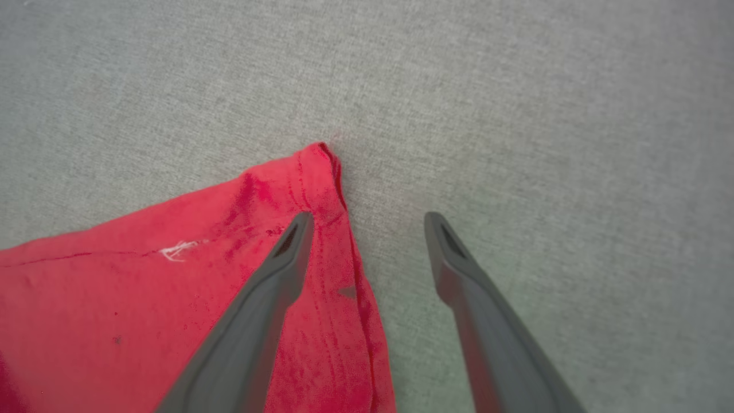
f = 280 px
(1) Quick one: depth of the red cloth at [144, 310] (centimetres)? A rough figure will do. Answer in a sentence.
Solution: The red cloth at [144, 310] sits 13 cm from the camera.
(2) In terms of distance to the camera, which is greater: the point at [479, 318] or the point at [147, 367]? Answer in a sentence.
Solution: Of the point at [479, 318] and the point at [147, 367], the more distant from the viewpoint is the point at [147, 367].
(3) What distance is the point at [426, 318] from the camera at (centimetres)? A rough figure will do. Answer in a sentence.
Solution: The depth of the point at [426, 318] is 12 cm.
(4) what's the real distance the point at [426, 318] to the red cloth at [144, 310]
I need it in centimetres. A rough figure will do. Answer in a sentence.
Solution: The point at [426, 318] and the red cloth at [144, 310] are 13 cm apart.
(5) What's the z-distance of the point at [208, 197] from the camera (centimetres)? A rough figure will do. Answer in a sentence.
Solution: The estimated depth of the point at [208, 197] from the camera is 13 cm.
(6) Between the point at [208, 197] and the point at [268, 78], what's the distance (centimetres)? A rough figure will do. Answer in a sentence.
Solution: A straight line from the point at [208, 197] to the point at [268, 78] would be 6 cm long.
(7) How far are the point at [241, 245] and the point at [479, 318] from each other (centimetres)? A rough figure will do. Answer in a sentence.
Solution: From the point at [241, 245] to the point at [479, 318] it is 10 cm.
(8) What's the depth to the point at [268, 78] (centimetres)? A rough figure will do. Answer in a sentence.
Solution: From where the picture was taken, the point at [268, 78] is about 14 cm away.
